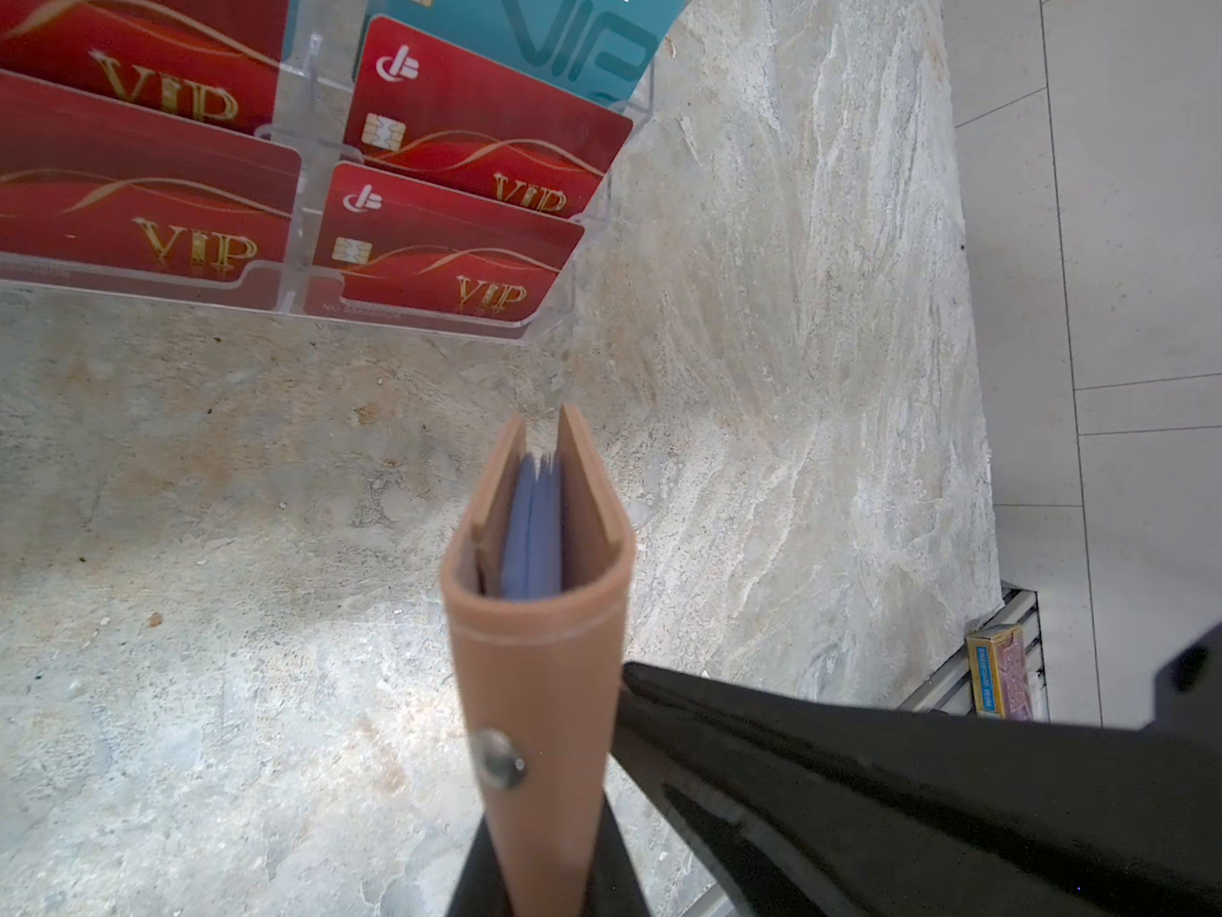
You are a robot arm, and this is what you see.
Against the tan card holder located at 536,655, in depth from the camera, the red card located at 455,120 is farther.
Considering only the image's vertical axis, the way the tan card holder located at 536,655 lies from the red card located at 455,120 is down.
